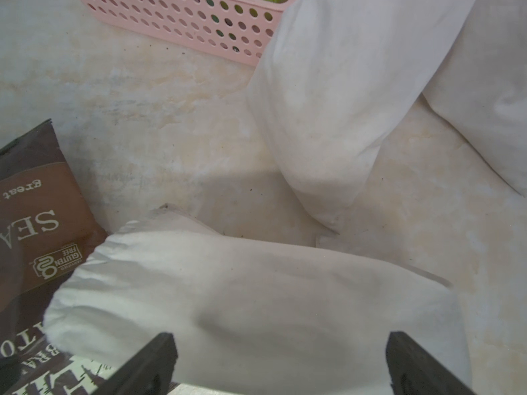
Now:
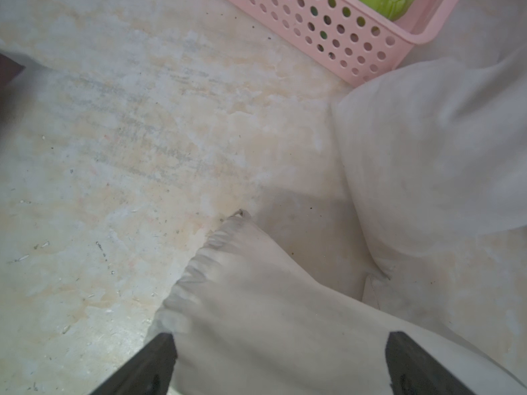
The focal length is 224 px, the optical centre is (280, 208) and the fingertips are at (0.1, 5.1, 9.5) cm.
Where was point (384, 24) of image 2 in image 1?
[255, 3]
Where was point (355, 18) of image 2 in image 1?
[233, 7]
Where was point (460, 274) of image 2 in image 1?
[410, 211]
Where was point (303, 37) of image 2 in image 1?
[207, 42]
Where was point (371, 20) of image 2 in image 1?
[245, 5]
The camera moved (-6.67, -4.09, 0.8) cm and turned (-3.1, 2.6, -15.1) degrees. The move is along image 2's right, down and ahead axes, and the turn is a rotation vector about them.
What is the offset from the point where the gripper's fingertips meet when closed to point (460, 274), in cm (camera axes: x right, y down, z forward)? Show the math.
Match in image 1: (410, 211)
Lens distortion: small
Without the rotation = (410, 211) rotated by (3.1, -2.6, 15.1) degrees = (393, 231)
Shift in x = 393 - 460 = -67 px
Pixels from centre = 393 - 280 = 113 px
Depth = (focal length · move right - pixels from centre · move ahead) / shift = (224 · (-6.67) - 113 · 0.8) / (-67) = (-1494.08 - 90.4) / (-67) = -1584.48 / (-67) = 23.6 cm
Right of the camera ≈ 19.1 cm
Down from the camera ≈ 6.4 cm
Offset = (right, down, depth) - fingertips = (19.1, 6.4, 23.6) - (0.1, 5.1, 9.5) = (19.0, 1.3, 14.1) cm
Between the fingers? no
